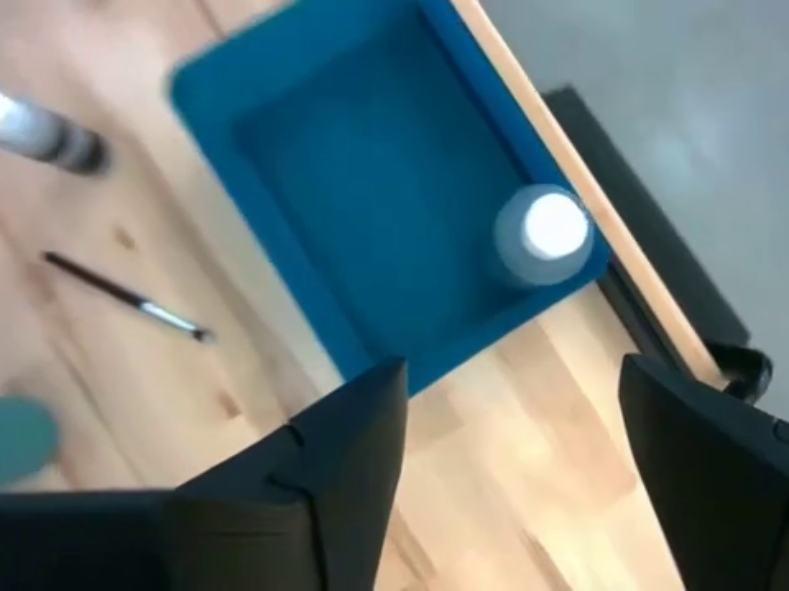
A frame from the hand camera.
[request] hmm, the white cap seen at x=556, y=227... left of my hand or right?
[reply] Should be right.
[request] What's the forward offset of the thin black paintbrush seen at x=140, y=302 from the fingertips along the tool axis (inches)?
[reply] Looks like 10.3 inches.
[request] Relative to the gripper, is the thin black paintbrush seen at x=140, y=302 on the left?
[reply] Yes
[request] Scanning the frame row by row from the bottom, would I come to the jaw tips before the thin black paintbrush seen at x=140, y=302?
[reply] Yes.
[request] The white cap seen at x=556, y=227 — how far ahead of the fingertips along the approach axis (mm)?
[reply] Roughly 138 millimeters.
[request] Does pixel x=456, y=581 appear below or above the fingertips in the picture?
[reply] In the picture, pixel x=456, y=581 is below the fingertips.
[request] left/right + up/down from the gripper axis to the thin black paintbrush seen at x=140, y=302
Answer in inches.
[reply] Shift 10.0 inches left and 3.4 inches down.
